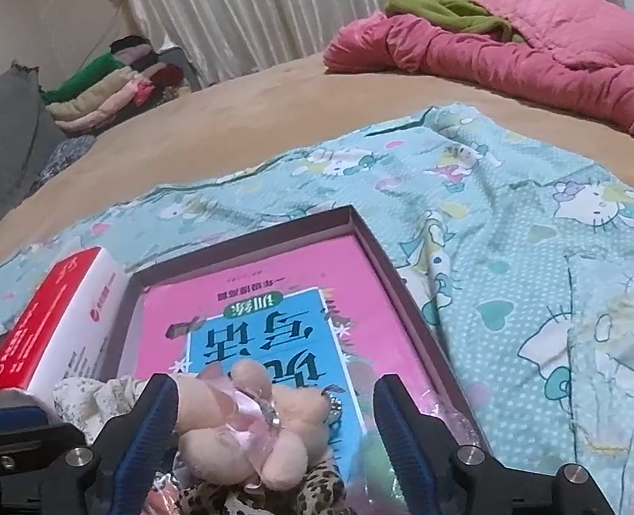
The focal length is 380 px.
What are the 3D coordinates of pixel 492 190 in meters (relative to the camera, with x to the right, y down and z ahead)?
(0.170, -0.066, 0.335)

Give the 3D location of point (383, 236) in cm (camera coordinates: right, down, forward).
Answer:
(6.2, -2.0, 35.0)

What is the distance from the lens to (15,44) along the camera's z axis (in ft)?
4.969

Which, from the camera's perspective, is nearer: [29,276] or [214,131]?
[29,276]

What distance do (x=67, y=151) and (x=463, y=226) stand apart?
1.577 metres

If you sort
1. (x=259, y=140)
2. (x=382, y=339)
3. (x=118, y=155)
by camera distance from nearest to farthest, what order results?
(x=382, y=339) < (x=259, y=140) < (x=118, y=155)

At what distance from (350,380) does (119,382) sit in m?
0.137

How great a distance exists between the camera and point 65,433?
0.372ft

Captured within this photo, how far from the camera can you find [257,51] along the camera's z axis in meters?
2.487

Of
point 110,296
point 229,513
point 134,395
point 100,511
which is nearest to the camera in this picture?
point 100,511

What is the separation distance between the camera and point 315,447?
157 mm

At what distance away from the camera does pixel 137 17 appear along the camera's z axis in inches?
81.24

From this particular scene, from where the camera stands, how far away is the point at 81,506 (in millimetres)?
50

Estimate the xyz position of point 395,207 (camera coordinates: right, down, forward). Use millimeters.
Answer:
(81, -51, 383)

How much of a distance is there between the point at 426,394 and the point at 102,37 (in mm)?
2996

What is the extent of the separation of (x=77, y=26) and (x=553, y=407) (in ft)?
10.316

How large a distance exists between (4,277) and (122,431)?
708 millimetres

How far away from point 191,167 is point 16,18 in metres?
2.430

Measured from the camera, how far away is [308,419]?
0.533ft

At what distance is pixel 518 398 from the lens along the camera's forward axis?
0.187m

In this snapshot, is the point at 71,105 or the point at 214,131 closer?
the point at 214,131

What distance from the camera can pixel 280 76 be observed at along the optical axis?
1.301 metres
